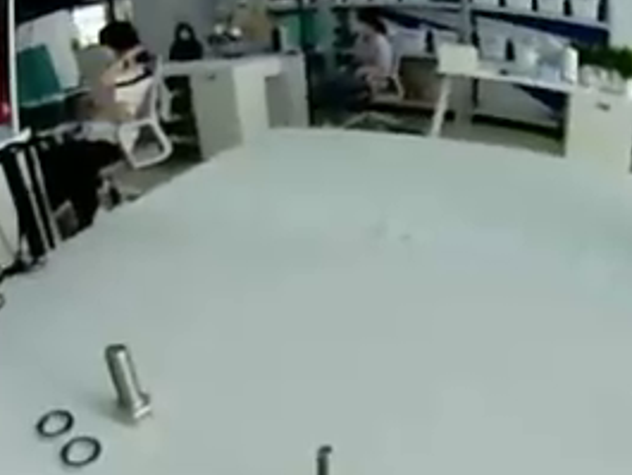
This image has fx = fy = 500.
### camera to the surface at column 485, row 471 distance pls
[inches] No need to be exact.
12 inches

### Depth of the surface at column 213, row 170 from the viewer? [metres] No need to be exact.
1.00 metres

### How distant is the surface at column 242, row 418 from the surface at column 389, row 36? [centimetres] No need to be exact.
514 centimetres

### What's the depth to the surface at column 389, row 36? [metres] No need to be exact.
4.92 metres

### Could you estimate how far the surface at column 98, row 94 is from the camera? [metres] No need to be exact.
2.76 metres

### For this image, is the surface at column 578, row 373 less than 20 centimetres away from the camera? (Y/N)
N

